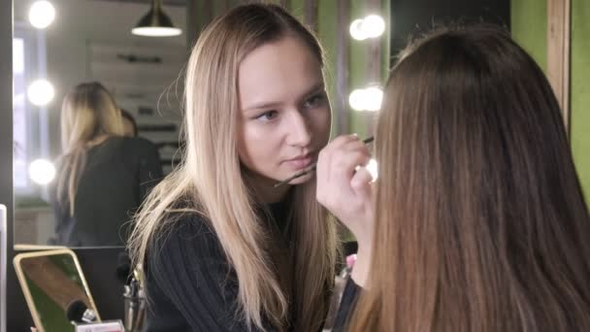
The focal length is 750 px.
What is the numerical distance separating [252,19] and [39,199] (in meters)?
0.75

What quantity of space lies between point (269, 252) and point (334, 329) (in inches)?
11.5

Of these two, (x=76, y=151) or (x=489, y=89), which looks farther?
(x=76, y=151)

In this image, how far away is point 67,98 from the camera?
1558 mm

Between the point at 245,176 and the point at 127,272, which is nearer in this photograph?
the point at 245,176

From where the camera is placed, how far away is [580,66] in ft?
6.05

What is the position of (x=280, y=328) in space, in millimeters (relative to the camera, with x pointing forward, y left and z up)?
(1014, 19, -218)

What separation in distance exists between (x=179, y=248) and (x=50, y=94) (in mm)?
736

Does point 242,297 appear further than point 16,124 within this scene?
No

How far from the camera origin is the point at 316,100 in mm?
1054

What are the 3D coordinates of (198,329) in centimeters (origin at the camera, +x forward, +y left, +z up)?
(95, 12, -21)

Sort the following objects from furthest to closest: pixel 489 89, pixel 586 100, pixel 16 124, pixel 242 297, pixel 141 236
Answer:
1. pixel 586 100
2. pixel 16 124
3. pixel 141 236
4. pixel 242 297
5. pixel 489 89

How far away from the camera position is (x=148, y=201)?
4.96 feet

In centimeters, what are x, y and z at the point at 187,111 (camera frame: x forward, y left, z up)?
(110, 16, 8)

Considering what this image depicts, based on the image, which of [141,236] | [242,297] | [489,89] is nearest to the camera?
[489,89]

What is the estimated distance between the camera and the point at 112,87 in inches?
62.4

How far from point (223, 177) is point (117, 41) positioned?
69cm

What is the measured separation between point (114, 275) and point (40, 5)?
58 cm

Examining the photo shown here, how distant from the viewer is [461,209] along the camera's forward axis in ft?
2.27

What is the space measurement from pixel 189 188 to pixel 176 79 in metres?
0.64

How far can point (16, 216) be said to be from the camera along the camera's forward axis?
5.01 ft

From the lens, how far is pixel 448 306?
2.22 ft

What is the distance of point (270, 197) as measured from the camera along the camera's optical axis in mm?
1131
